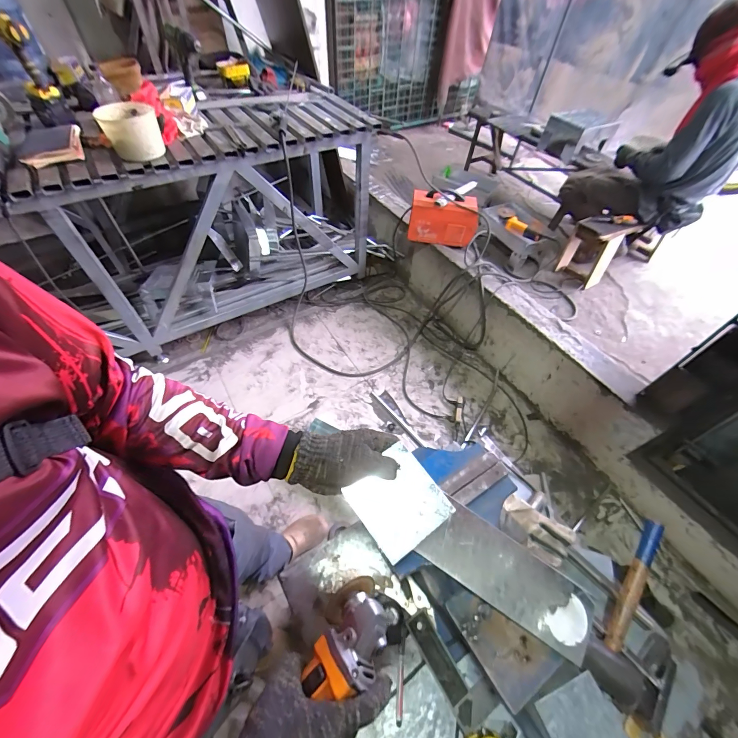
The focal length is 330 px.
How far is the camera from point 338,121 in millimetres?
1354

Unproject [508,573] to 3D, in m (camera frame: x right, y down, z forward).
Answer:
(0.219, 0.320, 0.521)

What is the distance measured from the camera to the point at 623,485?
1.310 metres

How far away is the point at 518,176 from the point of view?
7.042 ft

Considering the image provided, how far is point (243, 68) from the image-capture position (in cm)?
141.3

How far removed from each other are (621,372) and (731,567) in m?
0.679

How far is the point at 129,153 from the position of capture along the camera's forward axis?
3.370 ft

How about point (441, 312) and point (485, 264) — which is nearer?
point (485, 264)

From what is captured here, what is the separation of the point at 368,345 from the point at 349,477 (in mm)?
1388

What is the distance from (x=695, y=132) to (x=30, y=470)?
79.93 inches

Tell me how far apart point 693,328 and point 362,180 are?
5.575ft

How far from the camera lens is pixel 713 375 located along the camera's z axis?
3.304 feet

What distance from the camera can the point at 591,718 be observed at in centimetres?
46.6

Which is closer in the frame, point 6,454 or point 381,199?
point 6,454

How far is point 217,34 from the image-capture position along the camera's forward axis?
60.73 inches

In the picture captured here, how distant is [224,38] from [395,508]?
2186 mm

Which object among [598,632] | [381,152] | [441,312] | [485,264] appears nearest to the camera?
[598,632]

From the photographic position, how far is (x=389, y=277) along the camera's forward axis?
207.6 centimetres

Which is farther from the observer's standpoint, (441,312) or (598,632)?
(441,312)

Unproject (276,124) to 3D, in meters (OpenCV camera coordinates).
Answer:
(-0.357, -0.940, 1.281)

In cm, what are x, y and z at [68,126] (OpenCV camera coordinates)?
(-101.6, -82.1, 112.5)

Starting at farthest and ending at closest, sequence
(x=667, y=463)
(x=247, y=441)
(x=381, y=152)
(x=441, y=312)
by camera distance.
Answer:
(x=381, y=152)
(x=441, y=312)
(x=667, y=463)
(x=247, y=441)

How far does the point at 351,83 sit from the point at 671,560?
9.921ft
